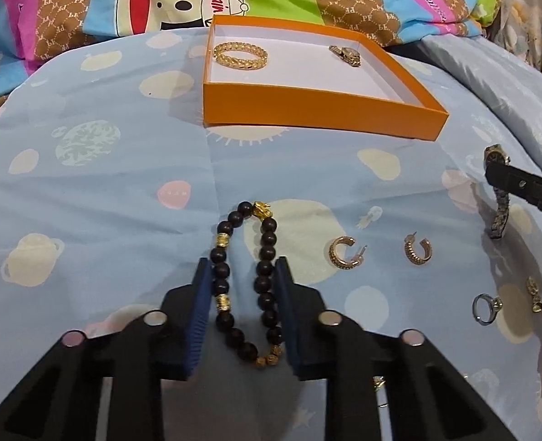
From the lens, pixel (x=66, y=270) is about 112 millimeters away.
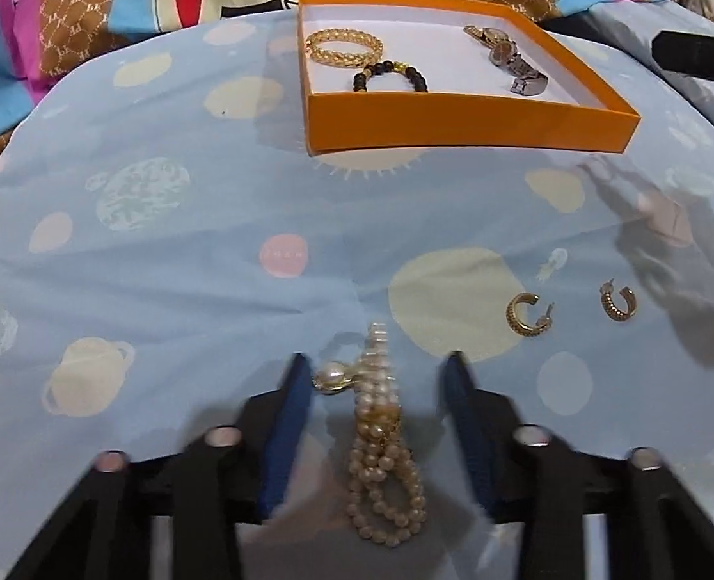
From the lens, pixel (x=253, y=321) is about 139 millimeters away.
